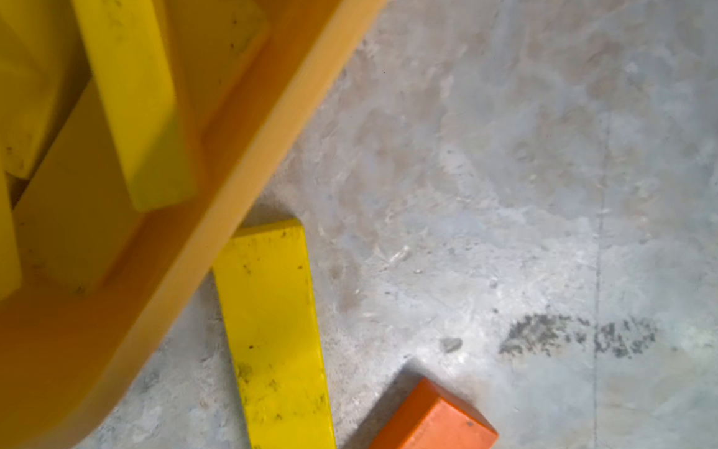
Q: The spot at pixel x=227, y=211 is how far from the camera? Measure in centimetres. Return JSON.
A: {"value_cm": 7.0}
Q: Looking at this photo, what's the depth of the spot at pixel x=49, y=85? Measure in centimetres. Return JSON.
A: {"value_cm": 10.0}
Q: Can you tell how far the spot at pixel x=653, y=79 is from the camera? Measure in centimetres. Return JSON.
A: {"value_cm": 15.8}
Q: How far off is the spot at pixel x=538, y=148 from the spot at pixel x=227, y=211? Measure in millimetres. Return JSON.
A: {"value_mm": 116}
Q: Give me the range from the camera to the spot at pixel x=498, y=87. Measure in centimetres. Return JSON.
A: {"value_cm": 14.8}
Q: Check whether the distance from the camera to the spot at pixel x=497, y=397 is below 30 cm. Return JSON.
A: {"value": true}
